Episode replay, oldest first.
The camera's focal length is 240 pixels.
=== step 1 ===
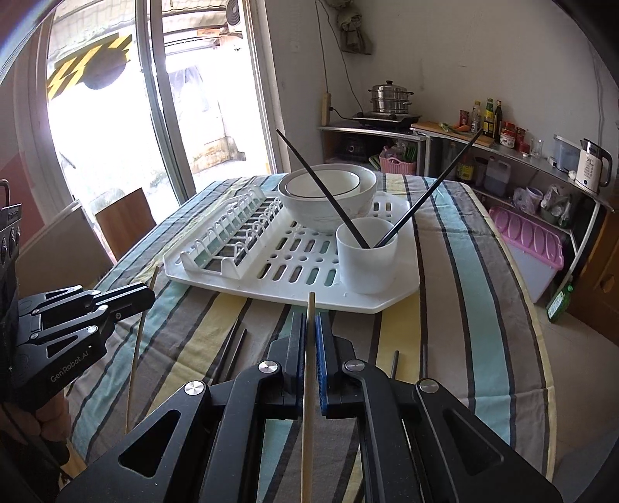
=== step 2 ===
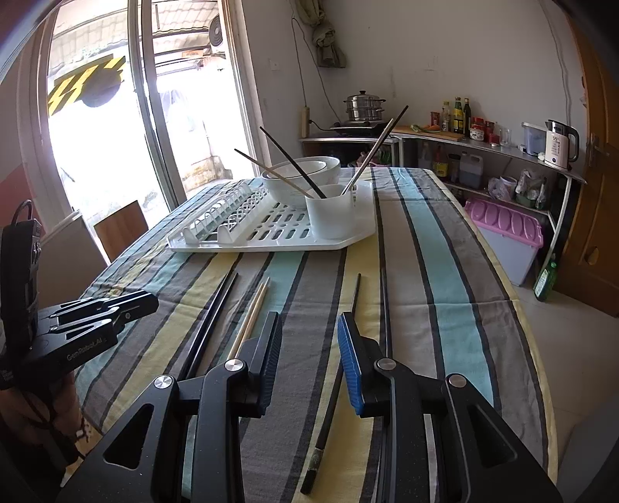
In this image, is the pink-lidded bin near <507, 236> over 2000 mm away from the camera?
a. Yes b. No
b

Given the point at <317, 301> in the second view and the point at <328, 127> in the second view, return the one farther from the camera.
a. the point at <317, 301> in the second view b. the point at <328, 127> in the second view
b

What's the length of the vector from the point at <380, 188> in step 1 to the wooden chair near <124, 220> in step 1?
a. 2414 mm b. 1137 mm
b

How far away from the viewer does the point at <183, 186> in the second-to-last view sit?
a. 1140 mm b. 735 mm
a

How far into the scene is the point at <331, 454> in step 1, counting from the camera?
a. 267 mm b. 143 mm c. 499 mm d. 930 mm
b

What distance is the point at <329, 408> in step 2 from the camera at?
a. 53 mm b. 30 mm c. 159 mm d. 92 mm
c

